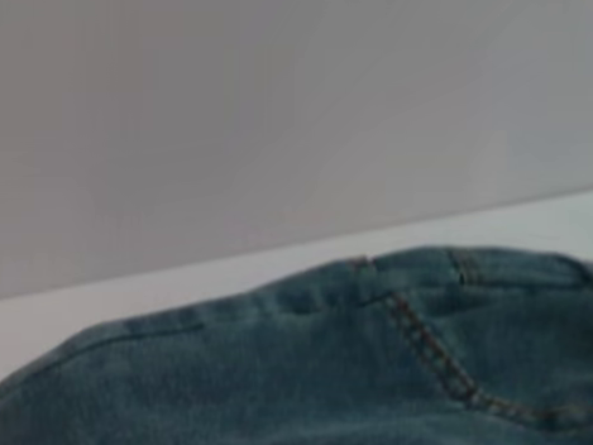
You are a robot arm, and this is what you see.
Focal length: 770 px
closer one? the surface at (580, 139) / the surface at (8, 201)
the surface at (8, 201)
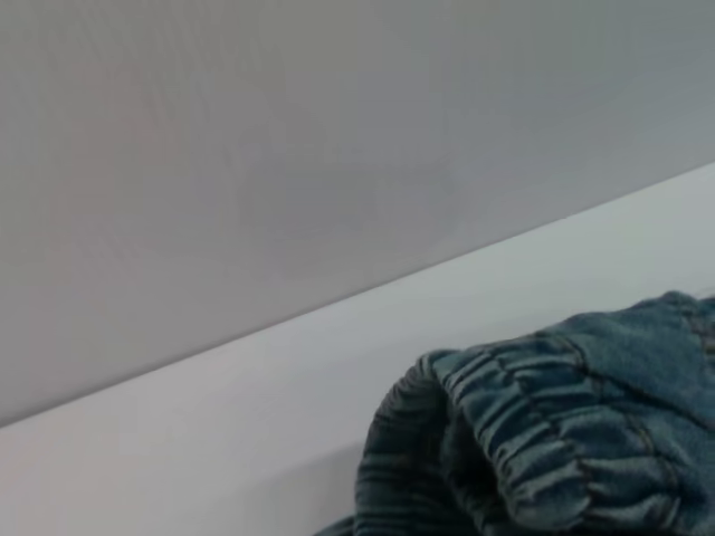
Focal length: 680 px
closer one? the surface at (456, 329) / the surface at (117, 92)
the surface at (117, 92)
